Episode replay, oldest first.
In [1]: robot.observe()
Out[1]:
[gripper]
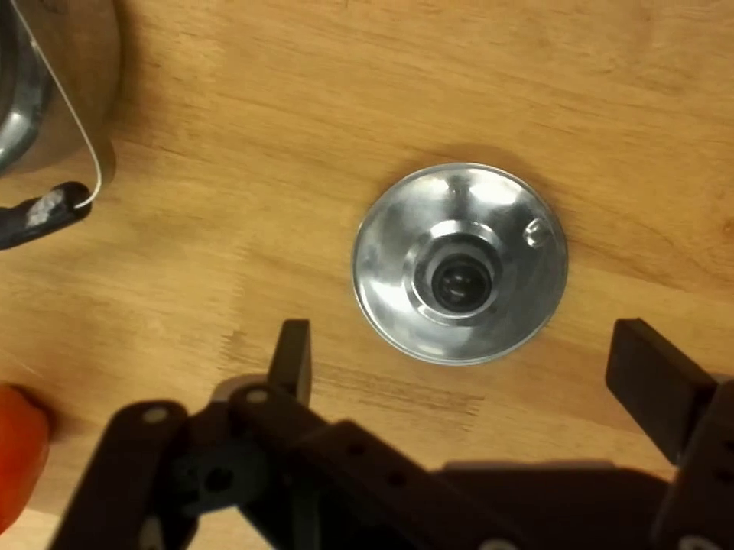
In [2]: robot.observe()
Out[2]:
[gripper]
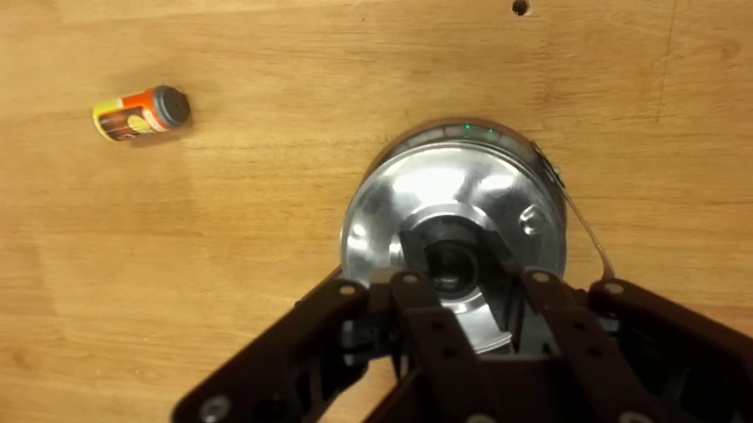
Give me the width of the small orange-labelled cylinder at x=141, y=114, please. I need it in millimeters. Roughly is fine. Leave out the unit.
26
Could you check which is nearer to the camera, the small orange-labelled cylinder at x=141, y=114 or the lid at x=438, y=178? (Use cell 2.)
lid
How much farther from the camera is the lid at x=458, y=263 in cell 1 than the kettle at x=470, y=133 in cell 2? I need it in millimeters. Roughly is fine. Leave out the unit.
63
